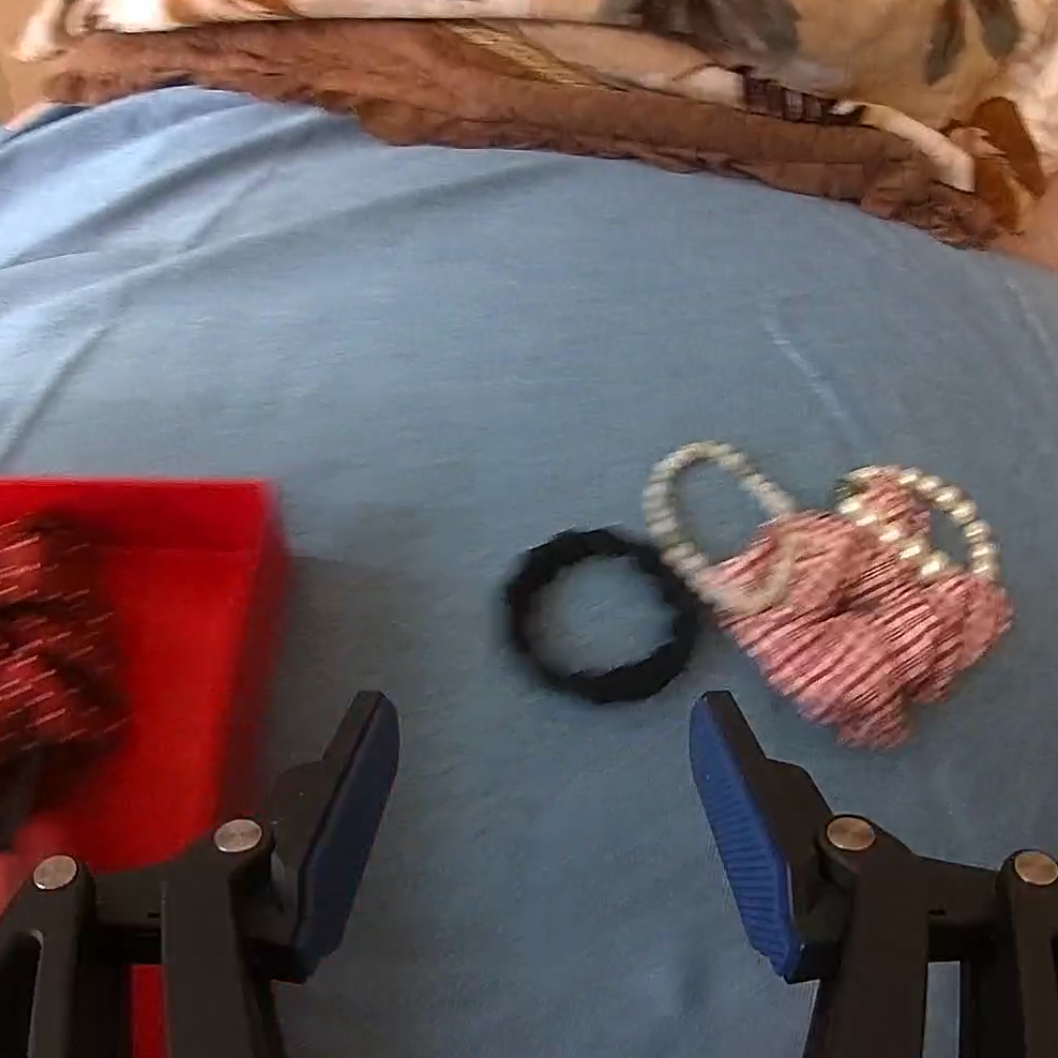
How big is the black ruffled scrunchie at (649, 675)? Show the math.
Physical span ≈ 5.4 cm
Edge pixels: (538, 546), (663, 689)
Span in pixels = sqrt((663 - 538)^2 + (689 - 546)^2) = 190 px
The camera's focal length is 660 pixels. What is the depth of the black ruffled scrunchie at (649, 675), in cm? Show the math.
Depth = focal length * physical span / span in pixels = 660 * 5.4 / 190 = 18.8 cm
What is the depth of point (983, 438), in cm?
24.5
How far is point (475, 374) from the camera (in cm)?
24.0
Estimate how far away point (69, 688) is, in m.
0.136
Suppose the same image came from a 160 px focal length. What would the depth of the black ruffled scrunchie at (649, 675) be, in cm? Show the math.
Depth = focal length * physical span / span in pixels = 160 * 5.4 / 190 = 4.5 cm
